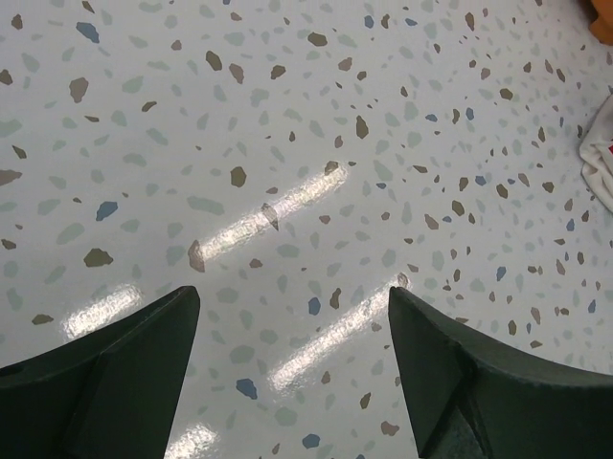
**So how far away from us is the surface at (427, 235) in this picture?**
0.391 meters, roughly.

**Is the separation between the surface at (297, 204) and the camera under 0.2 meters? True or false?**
False.

